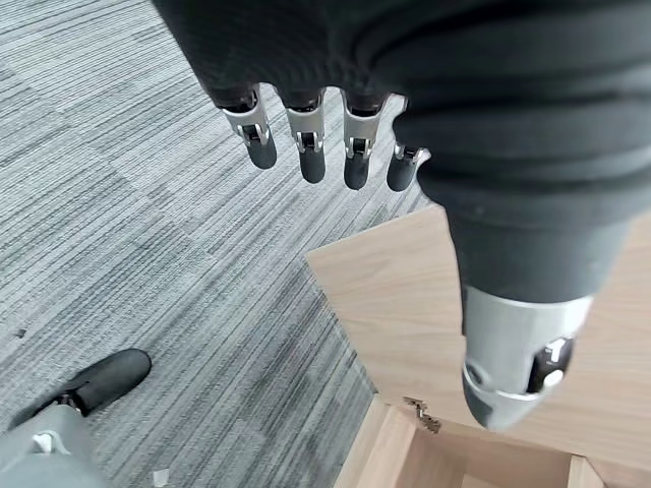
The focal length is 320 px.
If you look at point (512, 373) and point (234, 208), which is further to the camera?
point (234, 208)

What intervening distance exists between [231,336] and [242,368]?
6.8 cm

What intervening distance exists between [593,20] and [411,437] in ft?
2.880

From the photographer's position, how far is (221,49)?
0.074 metres

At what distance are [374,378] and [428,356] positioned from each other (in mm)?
212

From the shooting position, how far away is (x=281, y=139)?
2.570 feet

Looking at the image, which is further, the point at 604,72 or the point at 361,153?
the point at 361,153

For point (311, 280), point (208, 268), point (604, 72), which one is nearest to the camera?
point (604, 72)

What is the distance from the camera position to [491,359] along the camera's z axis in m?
0.076

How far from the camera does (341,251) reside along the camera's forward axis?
1.999ft

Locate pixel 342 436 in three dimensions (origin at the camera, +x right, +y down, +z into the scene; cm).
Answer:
(2.2, 40.2, 73.5)

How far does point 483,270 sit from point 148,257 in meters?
0.624

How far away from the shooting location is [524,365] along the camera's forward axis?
72 mm

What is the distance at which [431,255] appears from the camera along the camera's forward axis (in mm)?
467

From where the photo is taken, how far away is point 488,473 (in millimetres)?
661

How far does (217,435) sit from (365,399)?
0.356 metres

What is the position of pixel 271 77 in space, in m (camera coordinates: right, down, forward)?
(-0.015, -0.045, 0.079)

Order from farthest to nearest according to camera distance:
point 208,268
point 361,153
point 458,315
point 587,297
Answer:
point 208,268
point 458,315
point 361,153
point 587,297

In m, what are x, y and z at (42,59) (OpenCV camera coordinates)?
(-0.495, -0.345, 0.540)

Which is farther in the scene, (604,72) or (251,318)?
(251,318)

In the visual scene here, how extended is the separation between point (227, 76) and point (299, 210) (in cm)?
69.7

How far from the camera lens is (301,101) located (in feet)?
0.417

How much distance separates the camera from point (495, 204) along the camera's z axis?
0.055 metres
